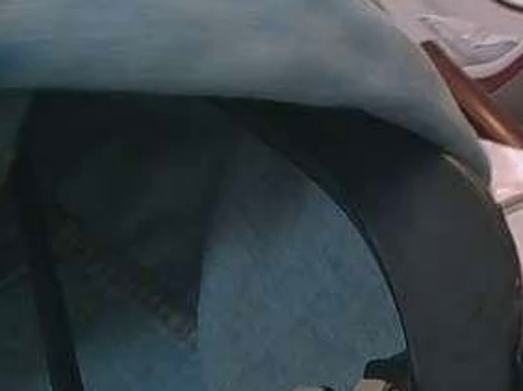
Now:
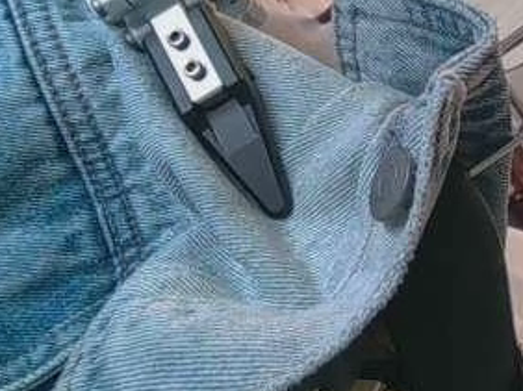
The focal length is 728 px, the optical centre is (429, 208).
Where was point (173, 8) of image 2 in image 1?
out of view
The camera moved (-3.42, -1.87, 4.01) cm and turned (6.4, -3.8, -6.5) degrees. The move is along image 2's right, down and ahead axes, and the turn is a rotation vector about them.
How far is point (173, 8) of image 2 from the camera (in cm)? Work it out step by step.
Same point in image 1: out of view, so can't triangulate
Depth ≈ 18.5 cm
